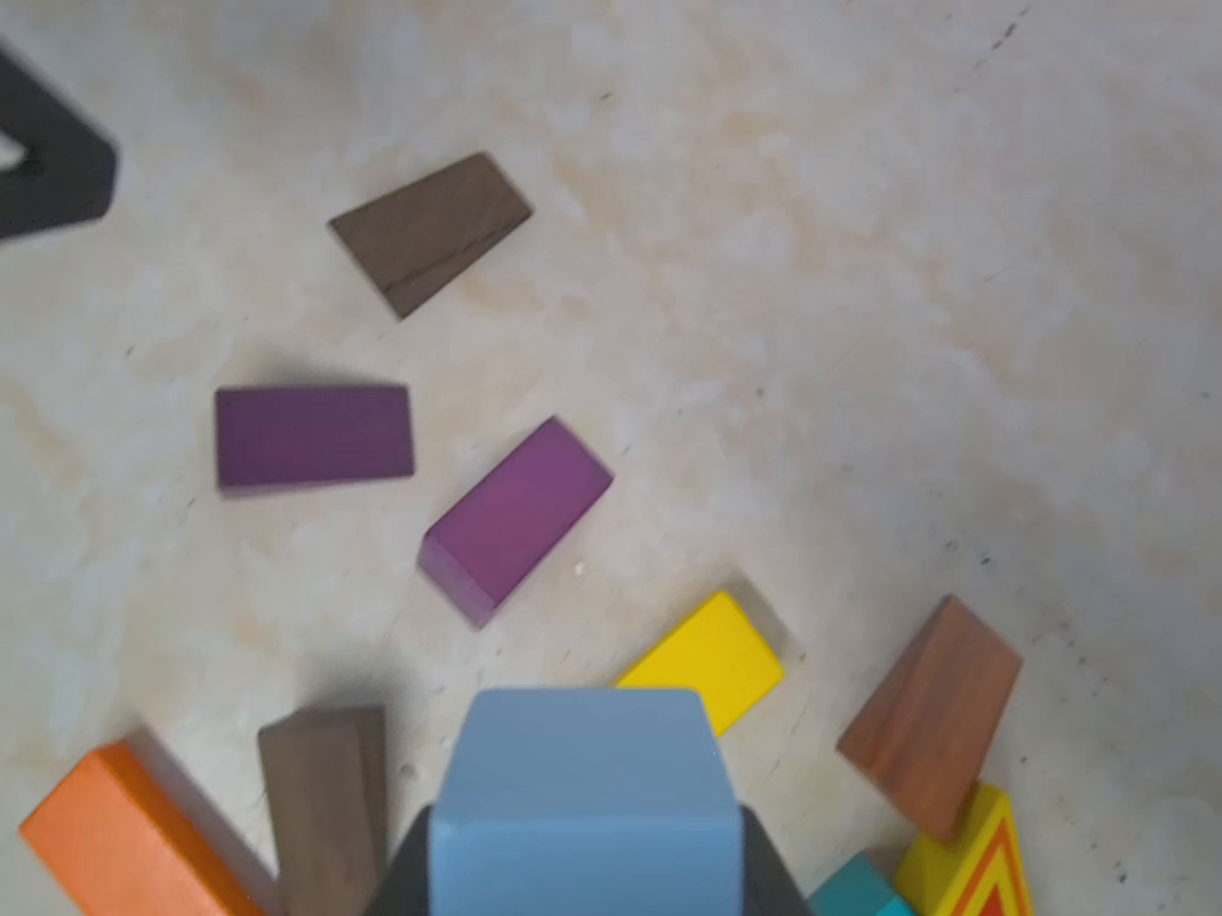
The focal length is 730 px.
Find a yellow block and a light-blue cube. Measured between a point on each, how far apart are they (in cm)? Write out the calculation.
Yellow block: at (711, 656), depth: about 21.7 cm
Light-blue cube: at (588, 824), depth: about 6.8 cm
Gap in the image plane: about 4.9 cm
Depth gap = 21.7 - 6.8 = 14.9 cm
Total distance = sqrt(gap in the image plane^2 + depth gap^2) = sqrt(4.9^2 + 14.9^2) = 15.7 cm
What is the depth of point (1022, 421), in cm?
24.4
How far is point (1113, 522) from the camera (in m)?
0.24
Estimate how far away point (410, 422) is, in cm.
23.4
